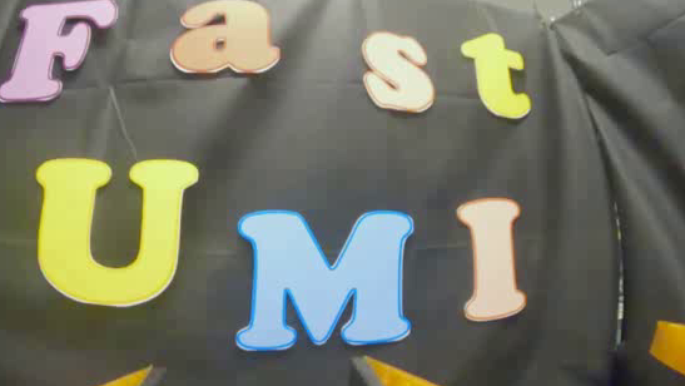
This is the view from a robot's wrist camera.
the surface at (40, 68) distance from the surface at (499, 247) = 124 cm
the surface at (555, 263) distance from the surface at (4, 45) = 161 cm
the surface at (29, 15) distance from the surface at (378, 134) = 102 cm
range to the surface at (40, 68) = 73 cm
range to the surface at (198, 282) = 72 cm
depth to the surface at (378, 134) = 92 cm
